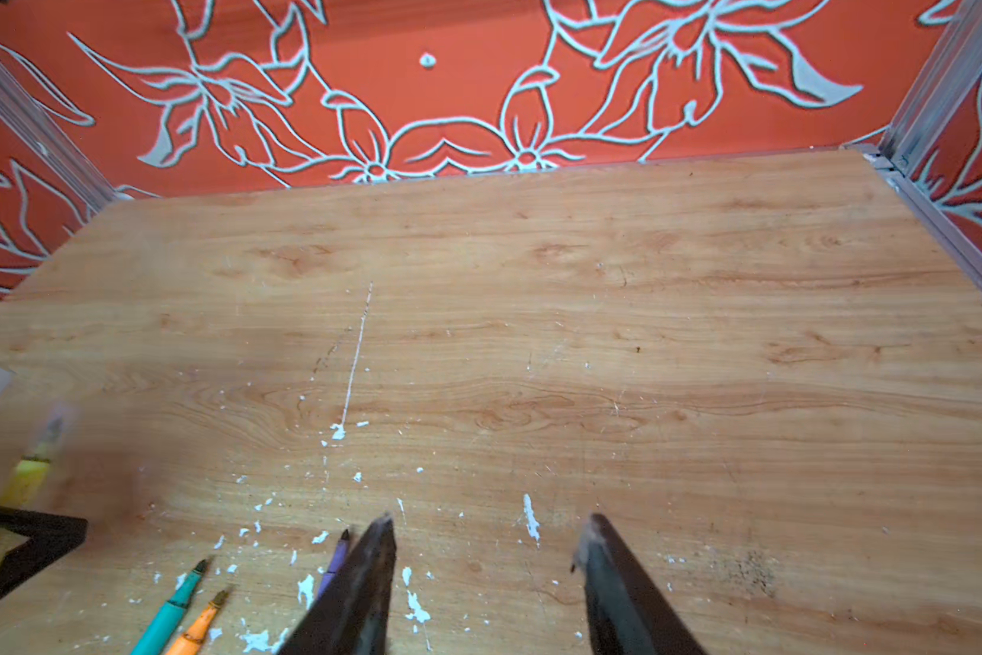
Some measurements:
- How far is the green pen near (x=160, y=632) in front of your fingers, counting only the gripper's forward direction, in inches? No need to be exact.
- 3in
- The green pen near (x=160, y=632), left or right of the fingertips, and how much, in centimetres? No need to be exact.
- Left by 21cm
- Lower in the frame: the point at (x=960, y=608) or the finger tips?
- The point at (x=960, y=608)
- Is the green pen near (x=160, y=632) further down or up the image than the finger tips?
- Down
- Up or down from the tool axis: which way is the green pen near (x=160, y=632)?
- Down
